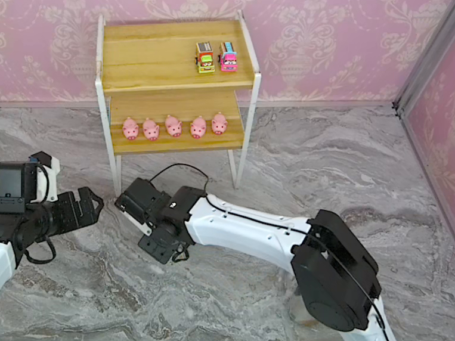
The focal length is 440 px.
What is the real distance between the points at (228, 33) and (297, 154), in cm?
39.7
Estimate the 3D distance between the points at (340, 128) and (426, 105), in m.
0.234
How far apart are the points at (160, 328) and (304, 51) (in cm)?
75.5
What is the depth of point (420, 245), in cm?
96.7
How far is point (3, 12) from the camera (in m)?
1.050
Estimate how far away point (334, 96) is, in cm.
126.4
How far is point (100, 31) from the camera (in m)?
0.868
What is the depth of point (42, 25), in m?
1.081
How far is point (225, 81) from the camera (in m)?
0.813
